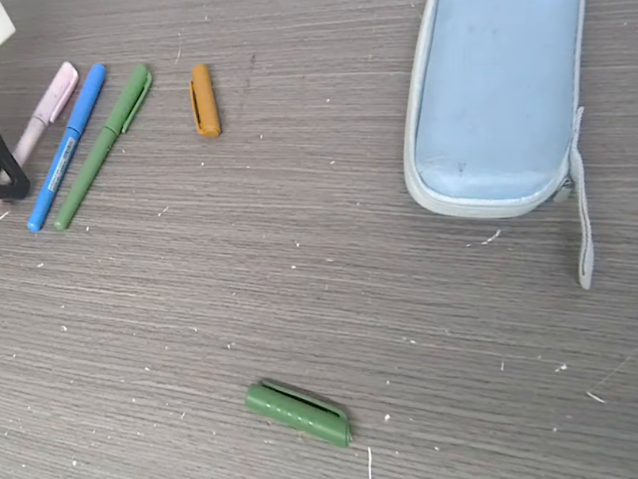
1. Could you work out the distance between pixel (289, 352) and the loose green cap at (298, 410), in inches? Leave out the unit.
1.4
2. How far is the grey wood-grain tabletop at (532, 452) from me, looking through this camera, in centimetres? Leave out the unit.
28.3
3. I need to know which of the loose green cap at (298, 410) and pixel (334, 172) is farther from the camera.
pixel (334, 172)
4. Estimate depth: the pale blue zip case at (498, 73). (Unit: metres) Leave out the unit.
0.327
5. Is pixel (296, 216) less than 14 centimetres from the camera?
no
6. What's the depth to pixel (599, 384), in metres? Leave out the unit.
0.295
